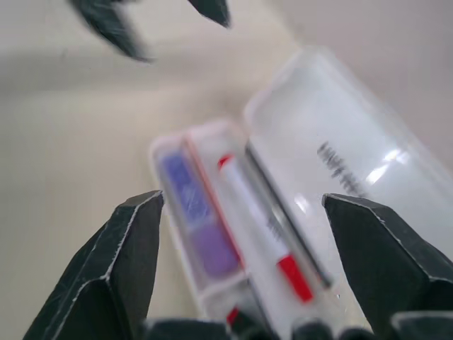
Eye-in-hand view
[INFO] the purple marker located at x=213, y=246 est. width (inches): 1
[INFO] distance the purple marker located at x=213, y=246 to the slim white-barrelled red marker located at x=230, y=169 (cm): 7
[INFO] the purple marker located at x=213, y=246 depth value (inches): 8
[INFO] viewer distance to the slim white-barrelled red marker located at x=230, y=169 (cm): 25
